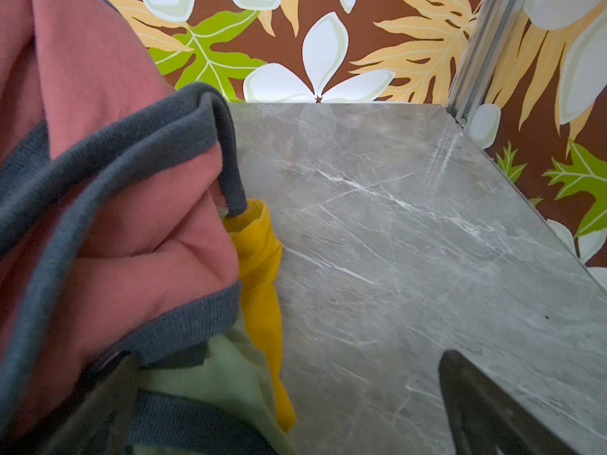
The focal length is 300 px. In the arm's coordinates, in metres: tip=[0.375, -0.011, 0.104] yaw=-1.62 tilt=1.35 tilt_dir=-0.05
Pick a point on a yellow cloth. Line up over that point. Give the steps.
Yellow cloth: at (249, 227)
Going straight down, the gripper lands at: (281, 414)
Offset right in the picture ≈ -0.021 m
Offset up in the picture ≈ 0.091 m
Picture right, in the arm's axes = (cos(yaw), sin(yaw)) = (cos(-1.62), sin(-1.62)) = (-0.049, -0.999)
Picture up, in the arm's axes = (-sin(yaw), cos(yaw)) = (0.999, -0.049)
Move = offset right · picture right + offset up · picture up = -0.021 · (-0.049, -0.999) + 0.091 · (0.999, -0.049) = (0.092, 0.017) m
Target = tip + move = (0.375, -0.011) + (0.092, 0.017) = (0.467, 0.006) m
Length of the move = √(0.092² + 0.017²) = 0.094 m
Lined up before moving (within 0.02 m)? 0.094 ≥ 0.02, so no
